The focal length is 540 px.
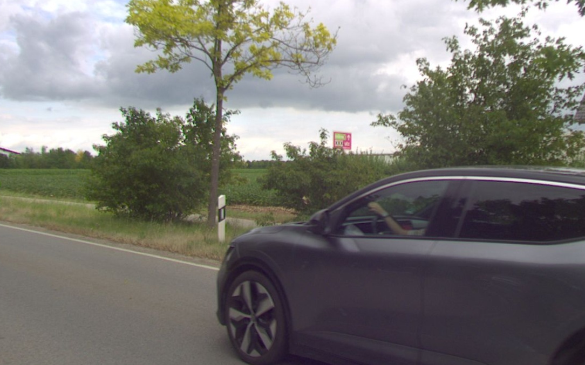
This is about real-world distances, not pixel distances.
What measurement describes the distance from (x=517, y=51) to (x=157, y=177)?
861 centimetres

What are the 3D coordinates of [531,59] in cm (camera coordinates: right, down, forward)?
(365, -183, 781)

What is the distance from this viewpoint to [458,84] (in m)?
8.30

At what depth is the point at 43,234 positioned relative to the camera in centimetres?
1384

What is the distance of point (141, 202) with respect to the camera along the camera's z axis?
15.7 meters

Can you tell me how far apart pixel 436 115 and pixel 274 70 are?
16.0ft

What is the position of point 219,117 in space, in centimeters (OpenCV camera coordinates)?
(-161, -143, 1232)

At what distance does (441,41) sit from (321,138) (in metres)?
2.88

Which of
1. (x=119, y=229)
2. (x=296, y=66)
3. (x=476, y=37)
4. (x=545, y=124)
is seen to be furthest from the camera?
(x=119, y=229)

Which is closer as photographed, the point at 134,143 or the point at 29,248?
the point at 29,248

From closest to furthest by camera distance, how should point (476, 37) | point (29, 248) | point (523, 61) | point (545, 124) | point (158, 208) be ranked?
point (545, 124) → point (523, 61) → point (476, 37) → point (29, 248) → point (158, 208)

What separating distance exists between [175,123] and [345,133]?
18.6 ft

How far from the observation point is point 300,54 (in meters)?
11.5

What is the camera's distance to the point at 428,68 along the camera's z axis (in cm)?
938

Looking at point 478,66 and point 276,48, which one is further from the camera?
point 276,48

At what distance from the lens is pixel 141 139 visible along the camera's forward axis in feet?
43.0

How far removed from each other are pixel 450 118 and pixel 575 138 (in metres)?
2.48

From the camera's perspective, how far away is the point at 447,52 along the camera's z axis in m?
8.04

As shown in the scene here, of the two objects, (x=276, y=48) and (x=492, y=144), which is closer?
(x=492, y=144)

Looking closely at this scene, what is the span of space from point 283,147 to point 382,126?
244cm

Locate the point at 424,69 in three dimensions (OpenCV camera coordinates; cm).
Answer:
(236, -196, 935)

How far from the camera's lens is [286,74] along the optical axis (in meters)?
12.7

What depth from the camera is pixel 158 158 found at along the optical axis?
12.8 m
